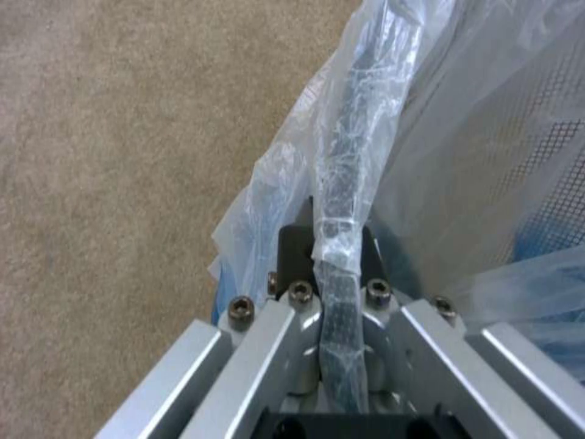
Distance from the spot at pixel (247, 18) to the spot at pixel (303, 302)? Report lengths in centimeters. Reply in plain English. A string stretched from the spot at pixel (303, 302) to the spot at pixel (247, 18) would measure 45.3 cm.
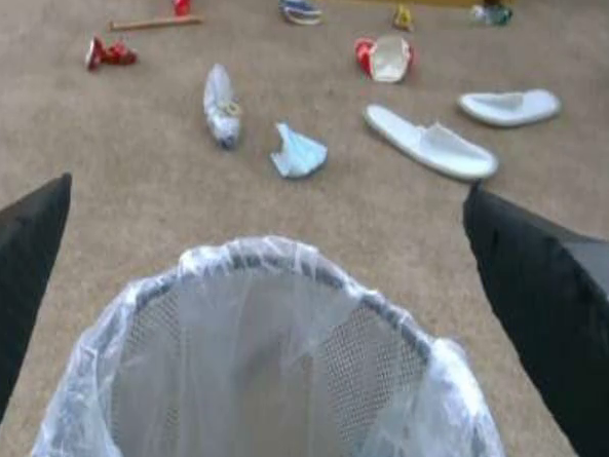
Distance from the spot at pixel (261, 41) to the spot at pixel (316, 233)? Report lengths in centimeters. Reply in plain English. A string stretched from the spot at pixel (316, 233) to the spot at pixel (261, 41) would measure 60.4 cm.
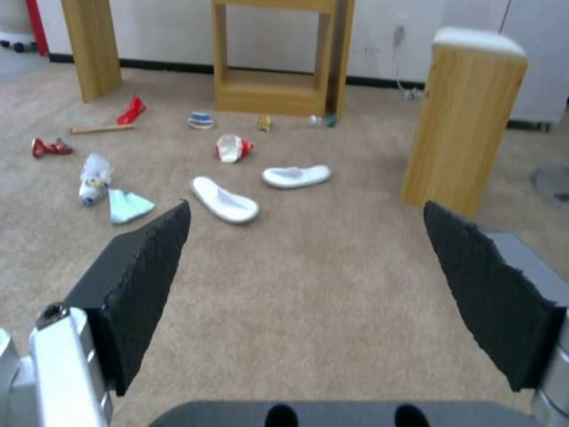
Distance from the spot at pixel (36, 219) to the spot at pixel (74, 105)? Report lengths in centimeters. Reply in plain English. A string stretched from the spot at pixel (74, 105) to the spot at pixel (36, 219) would measure 85.2 cm.
